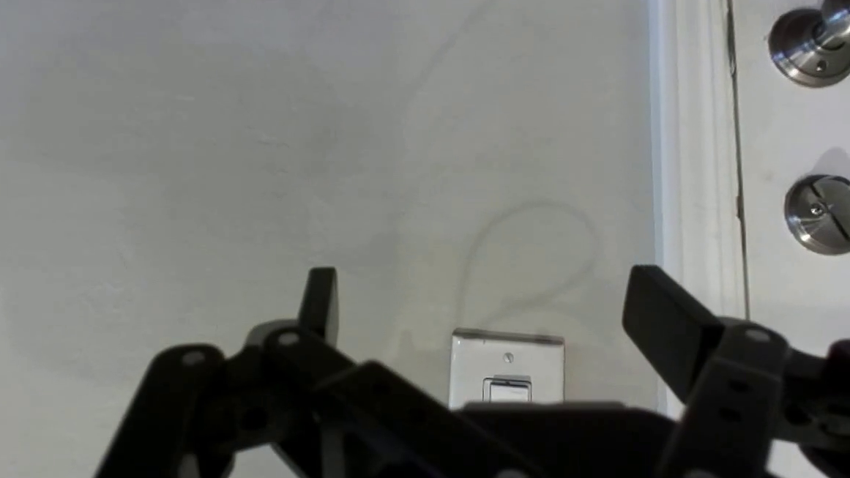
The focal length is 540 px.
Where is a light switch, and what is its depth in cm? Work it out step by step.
Position in the image: (474, 366)
Opposite edges: (449, 368), (564, 370)
Apparent span = sqrt((564 - 449)^2 + (370 - 368)^2) = 115 px
Actual span: about 8.1 cm
Depth = focal length * actual span / apparent span = 540 * 8.1 / 115 = 38.0 cm
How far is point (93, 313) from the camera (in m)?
0.398
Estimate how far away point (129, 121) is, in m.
0.425
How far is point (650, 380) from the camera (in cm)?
38.3
